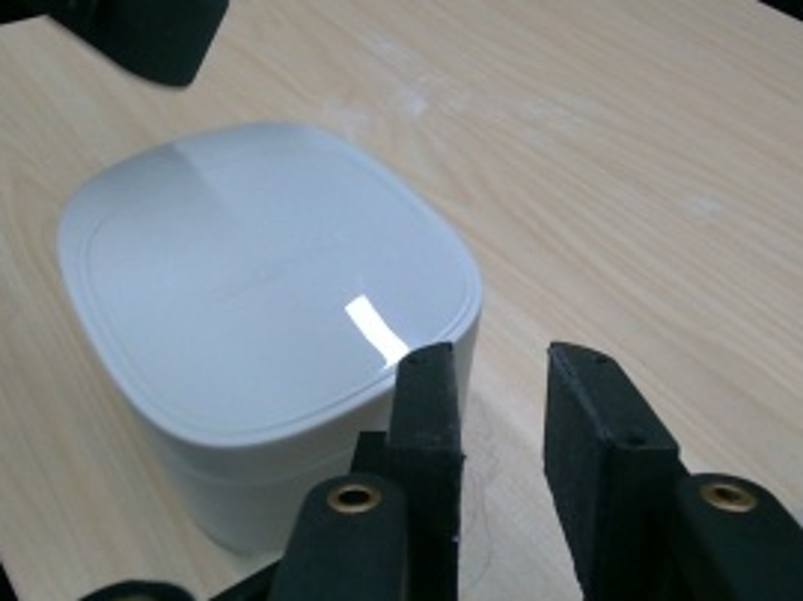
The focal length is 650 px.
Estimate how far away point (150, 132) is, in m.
0.34
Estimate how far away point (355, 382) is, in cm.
11.5
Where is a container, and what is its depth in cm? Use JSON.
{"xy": [266, 313], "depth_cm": 12.2}
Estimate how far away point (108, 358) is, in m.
0.11
